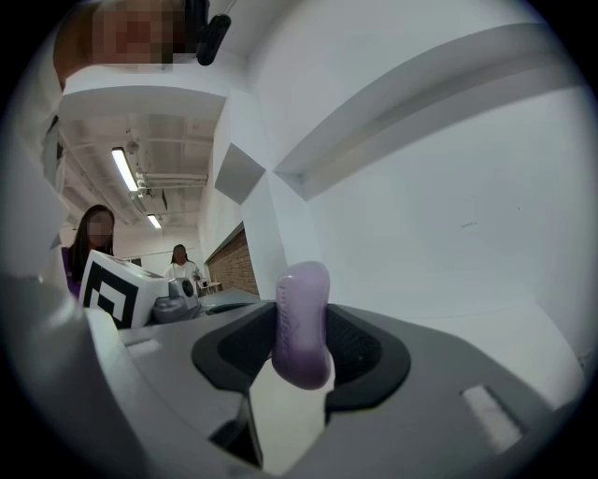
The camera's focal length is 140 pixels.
### Please tell me the depth of pixel column 383, row 298 as seen from the camera.
44.3 cm

### Distance, pixel column 416, row 224 to the soap at column 302, row 322?
43.9 cm

### Pixel column 202, row 335 is how far from the camera?
4.6 cm

### Need to know if pixel column 416, row 224 is further from the camera than the soap at column 302, row 322.
Yes

